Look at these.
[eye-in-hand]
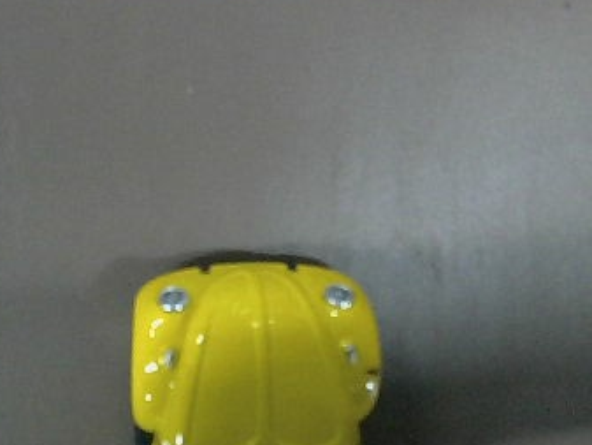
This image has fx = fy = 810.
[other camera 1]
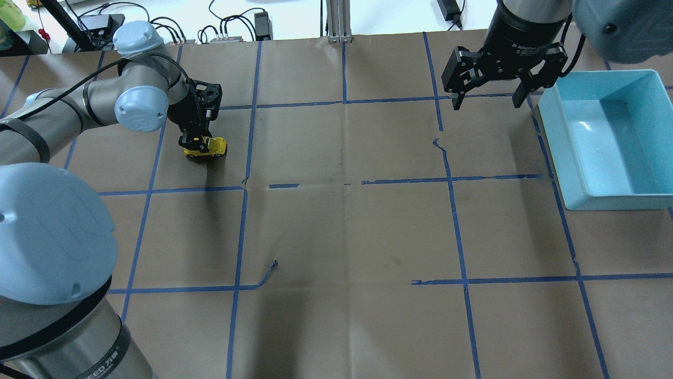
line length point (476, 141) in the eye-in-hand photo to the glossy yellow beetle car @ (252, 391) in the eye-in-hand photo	7.4 cm.
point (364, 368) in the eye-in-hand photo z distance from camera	15.5 cm.
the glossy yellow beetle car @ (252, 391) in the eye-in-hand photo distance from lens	14.6 cm.
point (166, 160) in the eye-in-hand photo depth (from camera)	16.7 cm.
